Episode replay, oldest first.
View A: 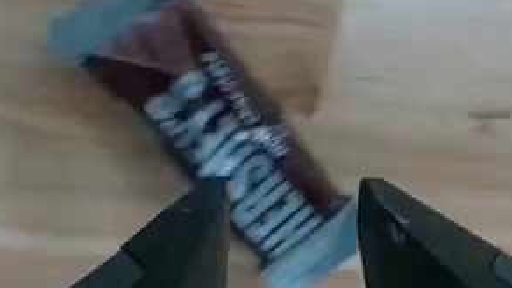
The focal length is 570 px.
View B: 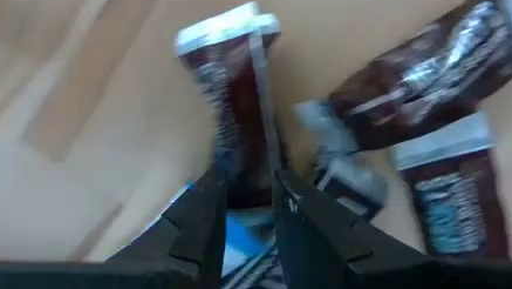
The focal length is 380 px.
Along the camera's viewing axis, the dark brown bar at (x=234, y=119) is 10.6cm out.
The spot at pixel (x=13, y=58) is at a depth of 11.6cm.
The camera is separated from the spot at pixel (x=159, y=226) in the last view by 7.0cm.
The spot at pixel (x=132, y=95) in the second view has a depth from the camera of 12.4cm.
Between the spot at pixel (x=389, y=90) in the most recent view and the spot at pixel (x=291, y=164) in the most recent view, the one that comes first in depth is the spot at pixel (x=389, y=90) in the most recent view.
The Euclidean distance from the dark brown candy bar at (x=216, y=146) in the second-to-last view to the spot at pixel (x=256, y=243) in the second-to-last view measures 2.6cm.
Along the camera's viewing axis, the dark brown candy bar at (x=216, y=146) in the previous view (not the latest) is 12.7cm out.
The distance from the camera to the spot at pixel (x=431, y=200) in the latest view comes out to 13.6cm.
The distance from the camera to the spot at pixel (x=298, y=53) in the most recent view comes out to 12.4cm.
